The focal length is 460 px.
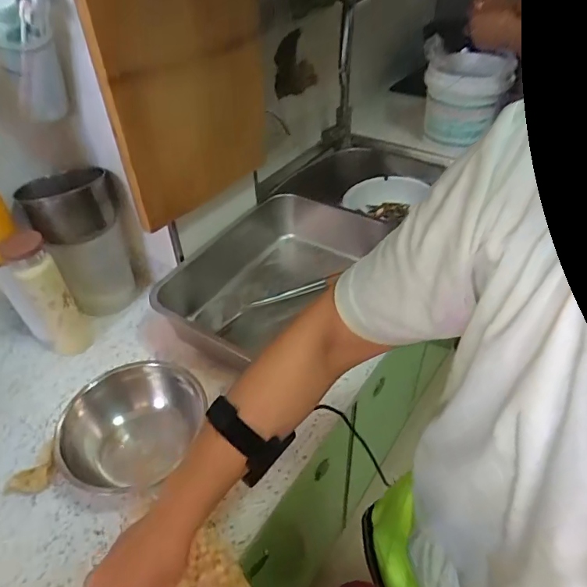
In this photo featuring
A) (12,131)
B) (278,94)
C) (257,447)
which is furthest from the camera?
(278,94)

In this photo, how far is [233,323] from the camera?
763mm

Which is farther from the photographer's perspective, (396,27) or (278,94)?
(396,27)

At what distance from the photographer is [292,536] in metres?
1.160

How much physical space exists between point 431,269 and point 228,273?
1.982ft

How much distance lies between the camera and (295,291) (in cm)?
81.6

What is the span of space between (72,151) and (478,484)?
2.668 feet

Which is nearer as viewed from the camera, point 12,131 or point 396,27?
point 12,131

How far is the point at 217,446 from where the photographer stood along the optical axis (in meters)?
0.402

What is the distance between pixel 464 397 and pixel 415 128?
126.6 centimetres

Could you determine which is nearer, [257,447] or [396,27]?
[257,447]

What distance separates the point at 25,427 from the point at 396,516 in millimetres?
542

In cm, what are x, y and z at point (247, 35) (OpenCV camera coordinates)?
(-6.7, -37.9, 67.1)

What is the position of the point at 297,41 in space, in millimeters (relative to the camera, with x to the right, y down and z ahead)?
(9, -536, 972)

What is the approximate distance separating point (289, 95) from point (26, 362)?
0.777 m

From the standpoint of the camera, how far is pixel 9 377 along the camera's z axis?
2.403 ft

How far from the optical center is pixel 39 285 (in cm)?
67.1

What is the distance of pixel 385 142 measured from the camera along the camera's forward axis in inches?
52.10

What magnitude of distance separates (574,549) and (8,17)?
27.81 inches

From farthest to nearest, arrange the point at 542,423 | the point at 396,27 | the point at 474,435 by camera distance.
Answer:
the point at 396,27 → the point at 474,435 → the point at 542,423

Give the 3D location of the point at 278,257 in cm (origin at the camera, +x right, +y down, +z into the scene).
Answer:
(-3.1, -7.4, 92.9)

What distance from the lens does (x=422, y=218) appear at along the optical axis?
1.045 ft

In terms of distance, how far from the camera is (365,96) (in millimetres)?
1208
